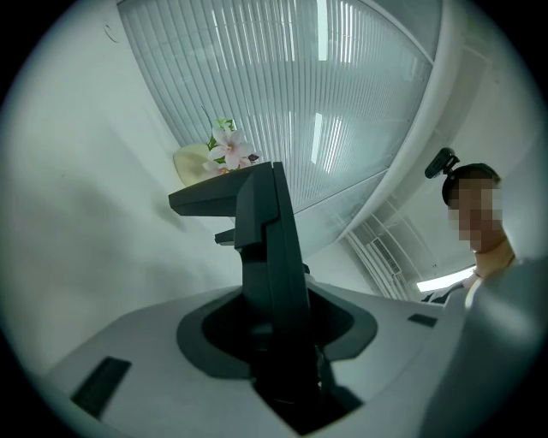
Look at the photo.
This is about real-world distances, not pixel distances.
Question: How far do you reckon pixel [183, 262] is from pixel [229, 139]?
Answer: 19.5 cm

Question: Estimate the camera's range to pixel [288, 218].
Answer: 8.6 cm

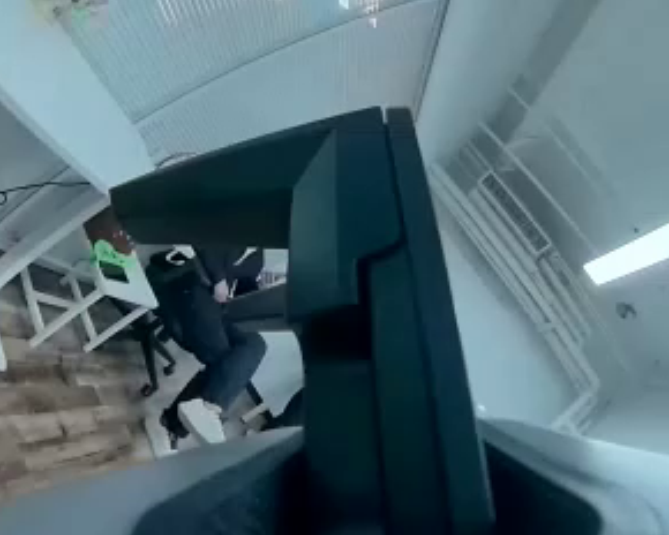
Question: How far do you reckon pixel [335, 31] is from pixel [637, 68]?
Answer: 183.6 cm

Question: Estimate the camera's range to pixel [335, 31].
Answer: 129.9 cm

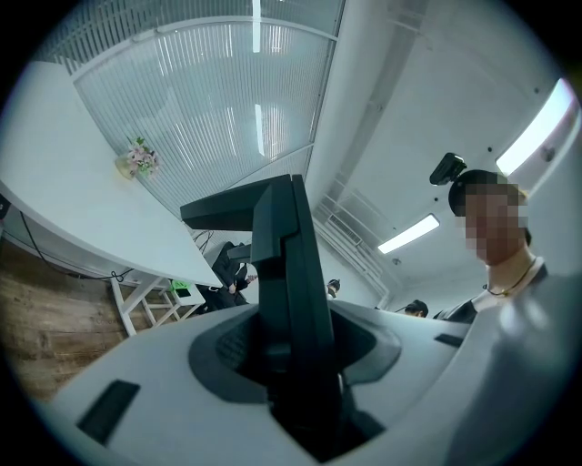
Question: How far do you reckon pixel [376, 227] is from pixel [377, 306]?
Answer: 175.7 cm

Question: Estimate the camera's range to pixel [376, 227].
Answer: 272.0 cm

